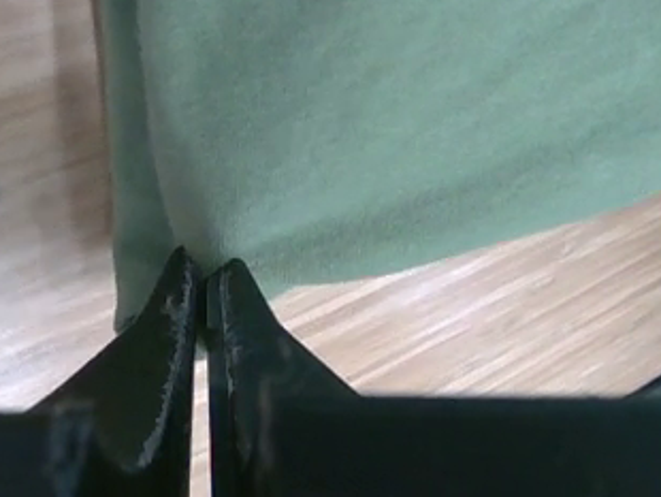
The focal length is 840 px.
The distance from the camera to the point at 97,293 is 165 mm.
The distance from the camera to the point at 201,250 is 159 mm.
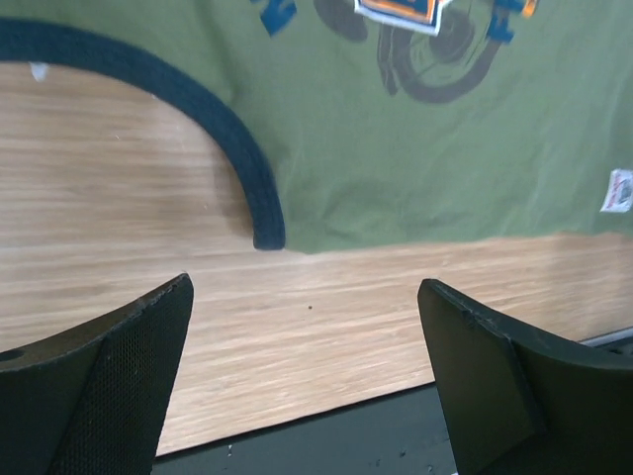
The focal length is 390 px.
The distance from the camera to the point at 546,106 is 305 mm.
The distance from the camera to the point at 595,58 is 314 mm.
